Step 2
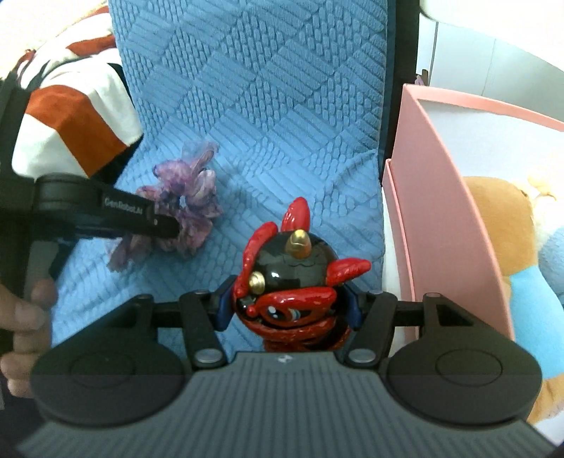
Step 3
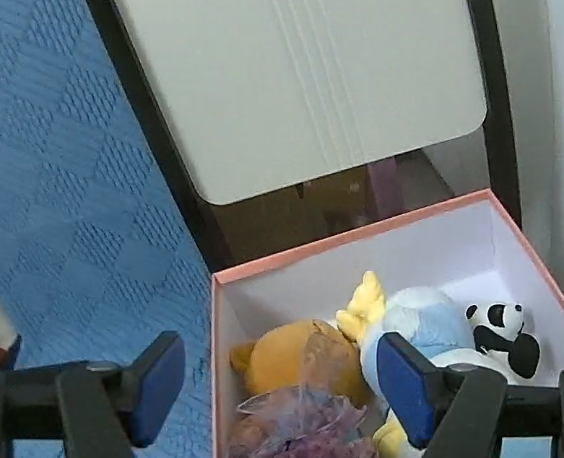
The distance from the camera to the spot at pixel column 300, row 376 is 16.9 inches.
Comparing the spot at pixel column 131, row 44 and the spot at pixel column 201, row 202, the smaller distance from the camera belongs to the spot at pixel column 131, row 44.
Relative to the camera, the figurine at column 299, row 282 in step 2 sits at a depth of 3.9 inches.
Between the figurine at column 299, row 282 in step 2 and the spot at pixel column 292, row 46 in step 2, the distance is 9.5 inches.
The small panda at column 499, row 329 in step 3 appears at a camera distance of 17.2 inches.
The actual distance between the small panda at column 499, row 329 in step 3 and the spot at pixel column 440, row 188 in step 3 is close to 32.7 inches.
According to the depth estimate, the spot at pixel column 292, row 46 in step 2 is 8.9 inches from the camera.
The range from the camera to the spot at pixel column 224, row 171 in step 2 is 11.9 inches.
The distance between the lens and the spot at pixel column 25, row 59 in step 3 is 18.6 inches.
